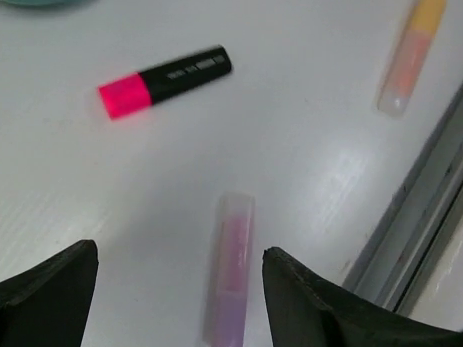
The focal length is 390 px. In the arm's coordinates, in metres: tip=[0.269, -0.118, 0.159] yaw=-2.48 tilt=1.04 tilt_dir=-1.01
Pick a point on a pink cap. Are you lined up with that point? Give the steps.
Pink cap: pixel (126, 96)
Where the gripper would land if it went straight down: (152, 259)
Offset right in the image ~ -0.023 m
Offset up in the image ~ 0.117 m
Image right, in the arm's axes = (cos(yaw), sin(yaw)) = (cos(-2.48), sin(-2.48)) = (-0.789, -0.614)
Image up, in the arm's axes = (-sin(yaw), cos(yaw)) = (0.614, -0.789)
Move = offset right * image right + offset up * image up = -0.023 * (-0.789, -0.614) + 0.117 * (0.614, -0.789) = (0.090, -0.078) m
New position = tip + move = (0.269, -0.118) + (0.090, -0.078) = (0.359, -0.196) m
Distance to move = sqrt(0.090**2 + (-0.078)**2) = 0.119 m
Lined up (within 0.02 m)? 0.119 >= 0.02, so no
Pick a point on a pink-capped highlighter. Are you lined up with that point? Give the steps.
Pink-capped highlighter: pixel (235, 248)
Where the gripper would land if it went straight down: (152, 259)
Offset right in the image ~ 0.064 m
Offset up in the image ~ 0.010 m
Image right, in the arm's axes = (cos(yaw), sin(yaw)) = (cos(-2.48), sin(-2.48)) = (-0.789, -0.614)
Image up, in the arm's axes = (-sin(yaw), cos(yaw)) = (0.614, -0.789)
Move = offset right * image right + offset up * image up = 0.064 * (-0.789, -0.614) + 0.010 * (0.614, -0.789) = (-0.044, -0.047) m
New position = tip + move = (0.269, -0.118) + (-0.044, -0.047) = (0.225, -0.165) m
Distance to move = sqrt((-0.044)**2 + (-0.047)**2) = 0.064 m
Lined up (within 0.02 m)? 0.064 >= 0.02, so no
